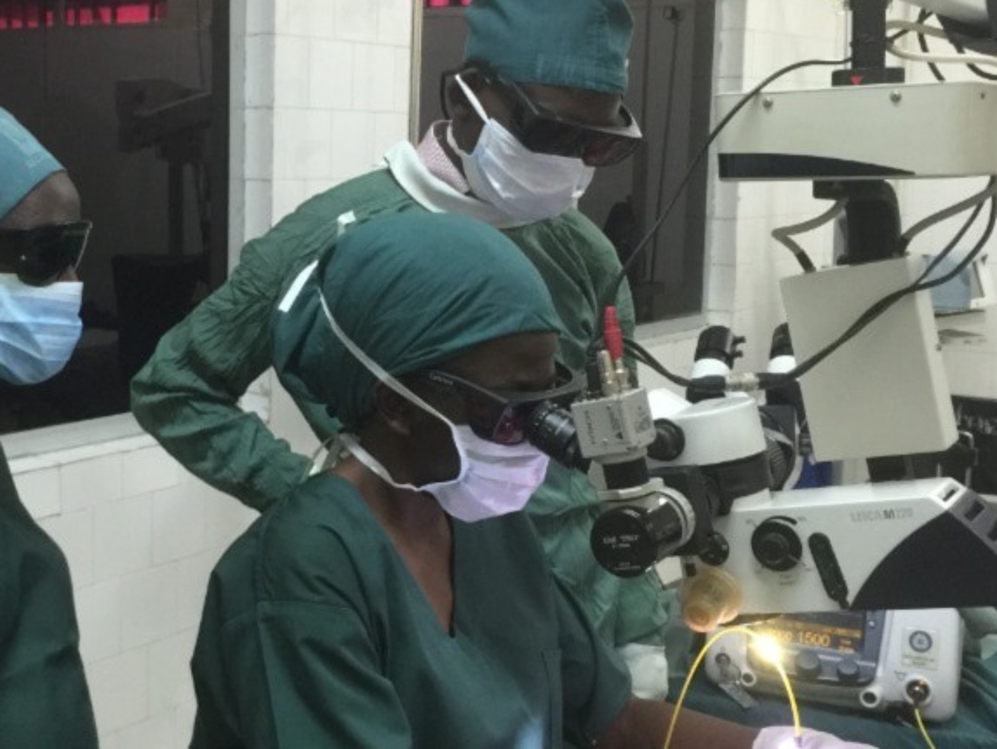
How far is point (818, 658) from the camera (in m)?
2.049
